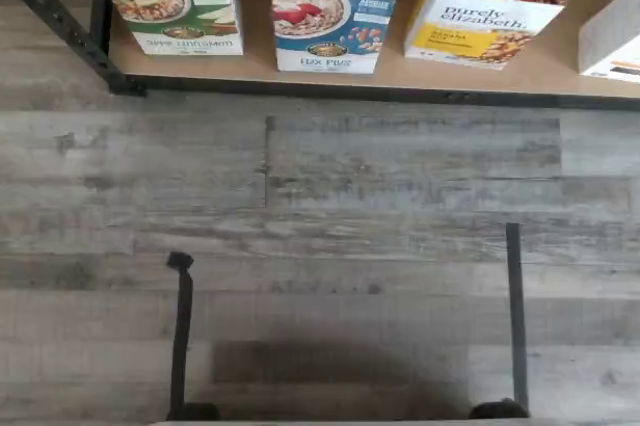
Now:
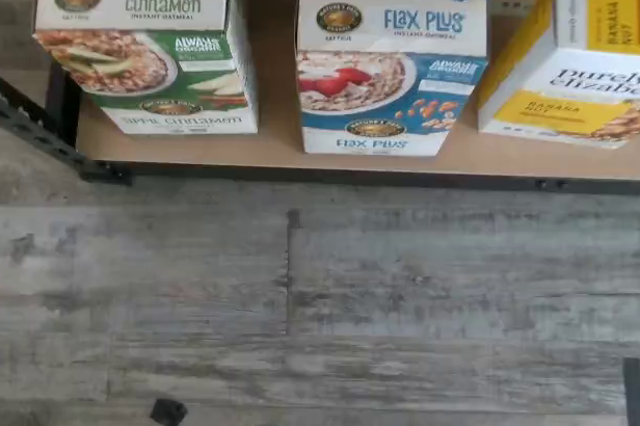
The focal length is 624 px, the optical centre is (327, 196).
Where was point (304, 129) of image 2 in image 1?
[277, 50]
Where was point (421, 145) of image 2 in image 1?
[361, 65]
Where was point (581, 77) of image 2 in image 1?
[459, 12]
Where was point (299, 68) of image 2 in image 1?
[273, 3]
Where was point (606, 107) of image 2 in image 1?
[482, 35]
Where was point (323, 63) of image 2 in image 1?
[289, 0]
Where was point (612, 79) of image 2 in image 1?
[479, 14]
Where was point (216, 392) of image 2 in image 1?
[214, 247]
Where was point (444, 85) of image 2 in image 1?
[370, 17]
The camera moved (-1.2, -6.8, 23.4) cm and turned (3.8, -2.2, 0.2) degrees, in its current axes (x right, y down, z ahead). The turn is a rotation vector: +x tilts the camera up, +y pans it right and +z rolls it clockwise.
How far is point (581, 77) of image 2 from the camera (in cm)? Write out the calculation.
In image 1: (459, 12)
Lens distortion: small
Corrected for the turn = (459, 12) rotated by (-3.8, 2.2, -0.2) degrees = (481, 54)
Disparity in x = 481 − 581 = -100 px
Pixels from centre = 481 − 327 = 154 px
Depth = (focal length × move right − pixels from centre × move ahead) ÷ disparity = (624 × (-1.2) − 154 × 23.4) ÷ (-100) = (-748.8 − 3603.6) ÷ (-100) = -4352.4 ÷ (-100) = 43.5 cm
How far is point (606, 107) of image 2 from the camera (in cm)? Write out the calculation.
In image 1: (482, 35)
Lens distortion: small
Corrected for the turn = (482, 35) rotated by (-3.8, 2.2, -0.2) degrees = (505, 76)
Disparity in x = 505 − 606 = -101 px
Pixels from centre = 505 − 327 = 178 px
Depth = (focal length × move right − pixels from centre × move ahead) ÷ disparity = (624 × (-1.2) − 178 × 23.4) ÷ (-101) = (-748.8 − 4165.2) ÷ (-101) = -4914 ÷ (-101) = 48.7 cm
